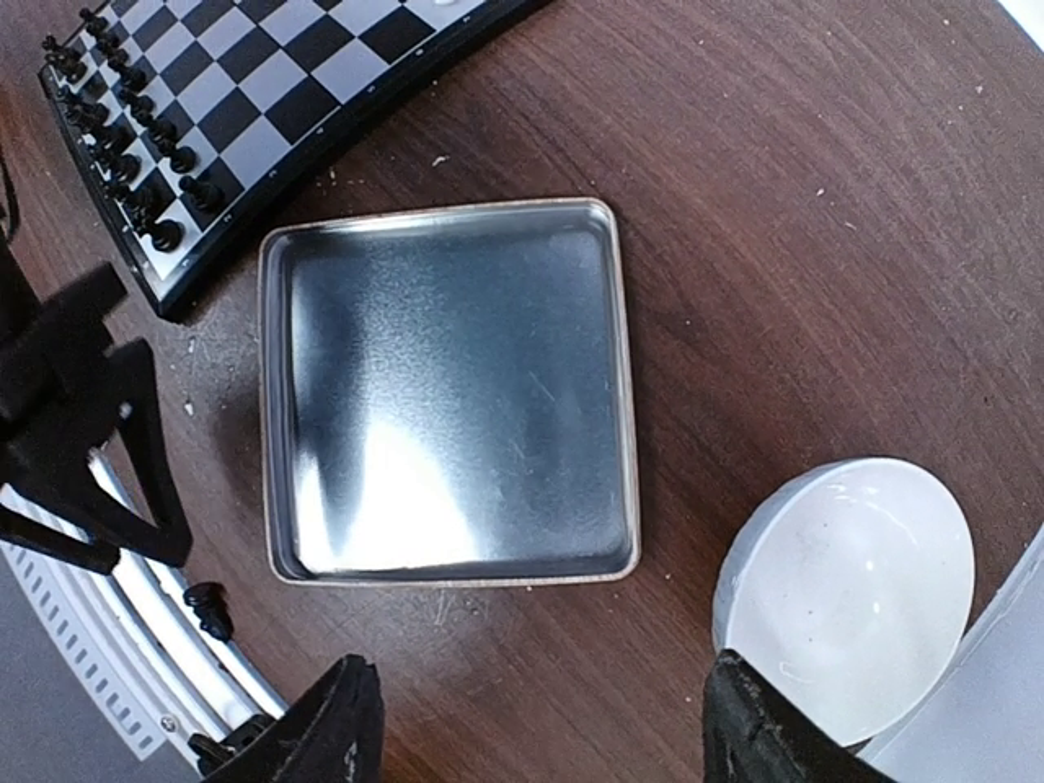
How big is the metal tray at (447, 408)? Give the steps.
Physical span: about 17.2 cm
Opposite edges: (435, 211), (456, 582)
Span in pixels = sqrt((456 - 435)^2 + (582 - 211)^2) = 372 px
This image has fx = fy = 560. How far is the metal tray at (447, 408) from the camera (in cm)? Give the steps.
Distance = focal length * physical span / span in pixels = 560 * 17.2 / 372 = 25.9 cm
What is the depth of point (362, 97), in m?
0.24
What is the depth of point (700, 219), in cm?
25.0
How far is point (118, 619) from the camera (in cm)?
24.0
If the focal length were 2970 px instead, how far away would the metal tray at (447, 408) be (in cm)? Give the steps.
Distance = focal length * physical span / span in pixels = 2970 * 17.2 / 372 = 137.3 cm
